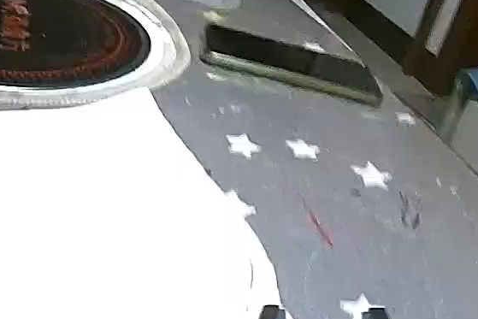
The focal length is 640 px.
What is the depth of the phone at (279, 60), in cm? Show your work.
True size ≈ 16.5 cm
Edge pixels: (204, 42), (379, 85)
Apparent size = √((379 − 204)² + (85 − 42)²) = 180 px
Depth = focal length × true size / apparent size = 640 × 16.5 / 180 = 58.7 cm
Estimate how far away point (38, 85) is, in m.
0.403
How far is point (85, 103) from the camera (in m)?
0.400
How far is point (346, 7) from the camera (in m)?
3.274
